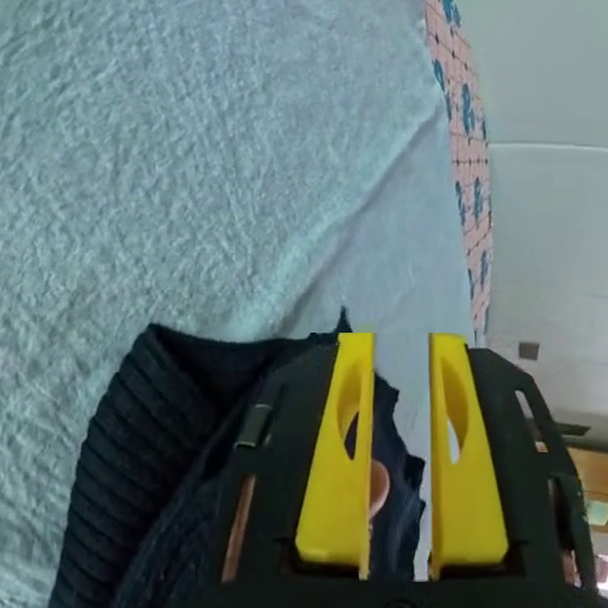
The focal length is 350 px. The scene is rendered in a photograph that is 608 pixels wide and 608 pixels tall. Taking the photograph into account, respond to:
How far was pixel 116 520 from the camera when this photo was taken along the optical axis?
0.361 ft

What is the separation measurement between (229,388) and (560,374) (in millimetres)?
1842

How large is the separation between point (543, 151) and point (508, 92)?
0.158m

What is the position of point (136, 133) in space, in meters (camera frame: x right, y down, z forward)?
(-0.070, -0.067, 0.128)

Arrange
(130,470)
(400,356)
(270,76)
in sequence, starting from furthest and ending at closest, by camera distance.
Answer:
1. (400,356)
2. (270,76)
3. (130,470)

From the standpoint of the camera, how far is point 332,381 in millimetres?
98

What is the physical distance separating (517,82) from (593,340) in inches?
42.47

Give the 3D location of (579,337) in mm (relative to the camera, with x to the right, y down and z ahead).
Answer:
(1063, 109, 1079)

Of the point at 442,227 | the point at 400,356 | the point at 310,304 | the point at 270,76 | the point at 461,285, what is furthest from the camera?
the point at 461,285

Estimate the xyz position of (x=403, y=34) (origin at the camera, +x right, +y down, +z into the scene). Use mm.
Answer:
(78, -268, 282)

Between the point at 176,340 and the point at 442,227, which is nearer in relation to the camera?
the point at 176,340

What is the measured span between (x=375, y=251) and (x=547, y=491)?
0.255 meters

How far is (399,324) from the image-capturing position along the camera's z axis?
1.161ft

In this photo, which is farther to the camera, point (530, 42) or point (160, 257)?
point (530, 42)

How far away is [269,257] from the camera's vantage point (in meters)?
0.197

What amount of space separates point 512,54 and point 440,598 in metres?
0.755

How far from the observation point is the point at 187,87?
14.1 centimetres

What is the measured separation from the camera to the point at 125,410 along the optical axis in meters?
0.122

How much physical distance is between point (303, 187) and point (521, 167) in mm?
707

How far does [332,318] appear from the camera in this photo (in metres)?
0.251

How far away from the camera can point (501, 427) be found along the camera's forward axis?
73 mm

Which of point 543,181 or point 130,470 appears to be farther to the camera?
point 543,181

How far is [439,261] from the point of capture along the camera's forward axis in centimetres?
43.9
